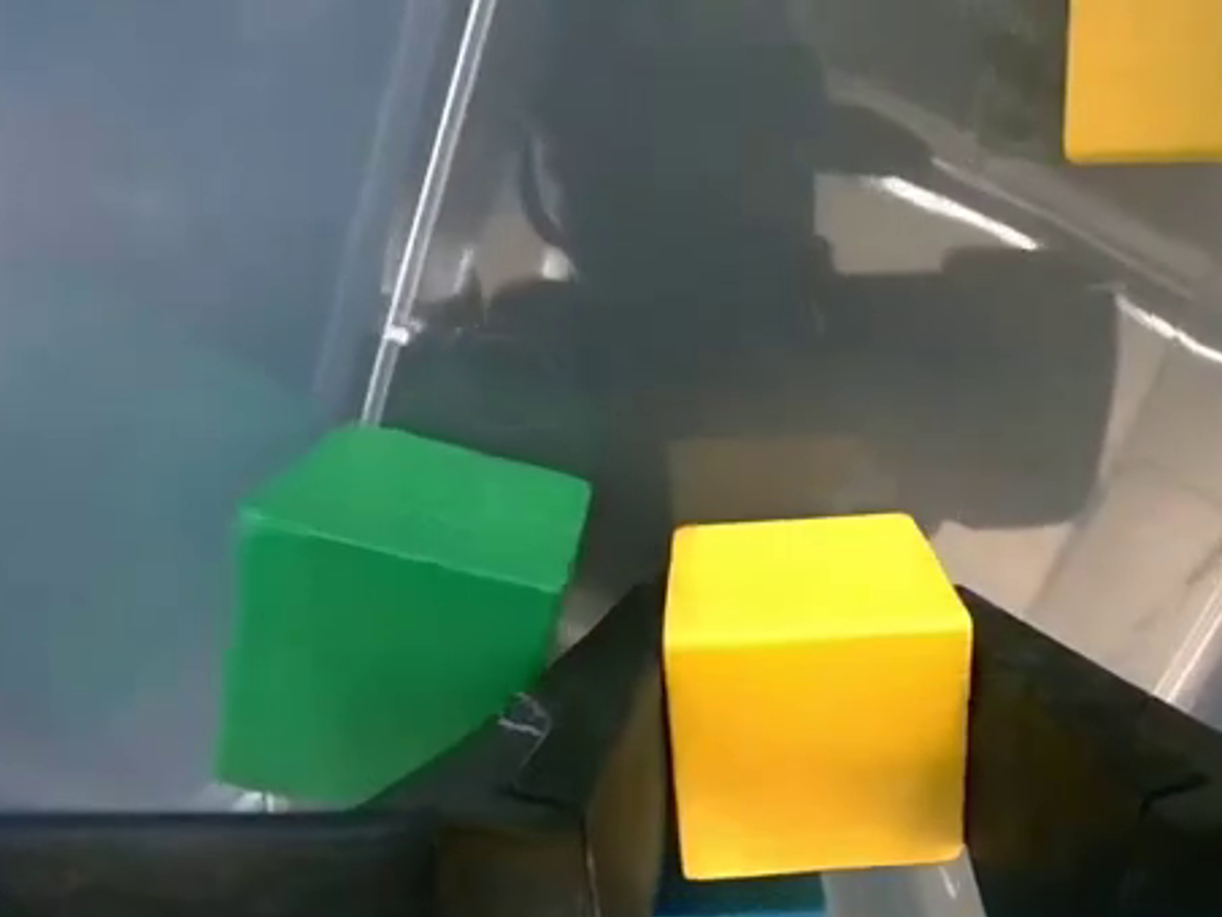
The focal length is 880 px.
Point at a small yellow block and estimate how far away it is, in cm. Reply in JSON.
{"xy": [815, 623], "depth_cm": 8.5}
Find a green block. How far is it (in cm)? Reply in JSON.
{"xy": [406, 553], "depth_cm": 8.1}
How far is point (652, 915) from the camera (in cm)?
8.7
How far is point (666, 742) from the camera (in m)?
0.089
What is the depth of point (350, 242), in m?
0.104
